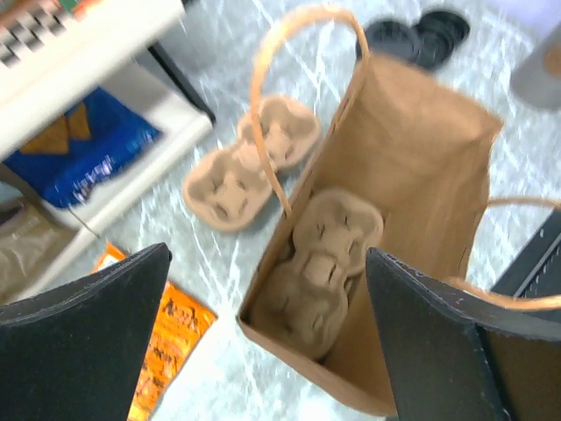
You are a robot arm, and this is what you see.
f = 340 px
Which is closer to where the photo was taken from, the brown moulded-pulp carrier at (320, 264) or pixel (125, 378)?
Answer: pixel (125, 378)
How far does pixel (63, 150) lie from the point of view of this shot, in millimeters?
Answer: approx. 449 mm
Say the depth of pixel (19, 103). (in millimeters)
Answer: approx. 282 mm
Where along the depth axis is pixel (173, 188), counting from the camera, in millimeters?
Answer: approx. 506 mm
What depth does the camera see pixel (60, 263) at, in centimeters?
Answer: approx. 44 cm
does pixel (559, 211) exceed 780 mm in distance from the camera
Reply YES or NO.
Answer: NO
